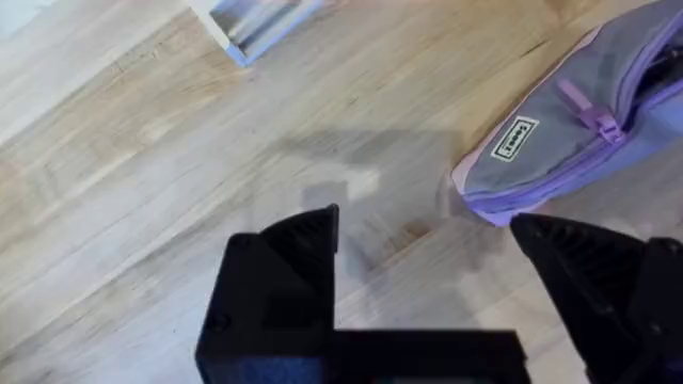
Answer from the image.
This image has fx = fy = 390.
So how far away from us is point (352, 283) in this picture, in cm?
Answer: It's roughly 38.2 centimetres from the lens.
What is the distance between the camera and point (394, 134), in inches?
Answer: Point (394, 134) sits about 14.9 inches away.
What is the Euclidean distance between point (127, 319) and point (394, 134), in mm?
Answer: Roughly 329 millimetres in a straight line.
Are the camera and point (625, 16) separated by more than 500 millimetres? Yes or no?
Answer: no
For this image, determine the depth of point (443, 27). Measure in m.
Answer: Roughly 0.372 metres from the viewpoint.
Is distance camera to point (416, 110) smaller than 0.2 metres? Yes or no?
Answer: no
